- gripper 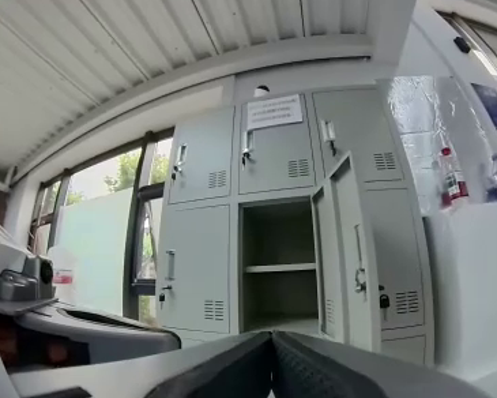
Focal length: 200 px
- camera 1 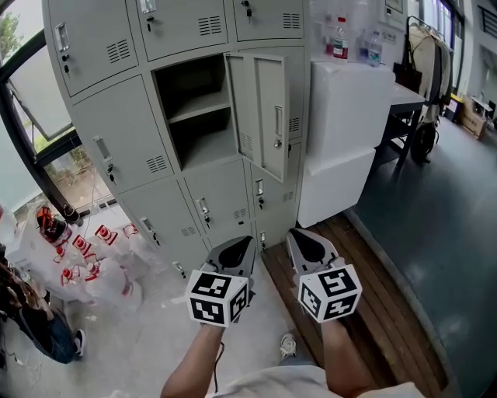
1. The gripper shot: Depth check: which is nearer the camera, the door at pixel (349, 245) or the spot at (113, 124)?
the door at pixel (349, 245)
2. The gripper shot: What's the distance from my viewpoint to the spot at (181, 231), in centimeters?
72 cm
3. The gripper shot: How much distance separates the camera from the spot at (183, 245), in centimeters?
70 cm
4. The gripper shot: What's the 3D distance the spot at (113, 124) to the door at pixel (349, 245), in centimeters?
245 cm
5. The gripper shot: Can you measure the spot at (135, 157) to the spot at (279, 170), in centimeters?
207 cm
